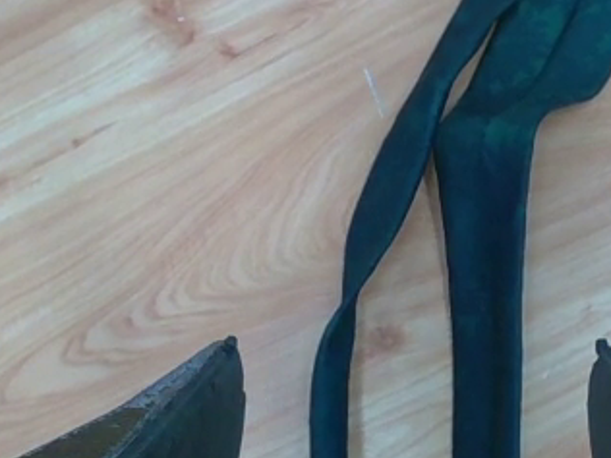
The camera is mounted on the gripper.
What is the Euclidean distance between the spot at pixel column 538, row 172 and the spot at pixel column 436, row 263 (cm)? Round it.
6cm
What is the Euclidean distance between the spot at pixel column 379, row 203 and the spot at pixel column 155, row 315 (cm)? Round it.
10cm
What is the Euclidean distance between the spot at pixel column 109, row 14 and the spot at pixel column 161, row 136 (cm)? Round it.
6cm
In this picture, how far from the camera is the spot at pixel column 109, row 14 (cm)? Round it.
39cm
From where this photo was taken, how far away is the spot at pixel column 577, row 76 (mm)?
337mm
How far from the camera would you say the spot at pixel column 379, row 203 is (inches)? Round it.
14in
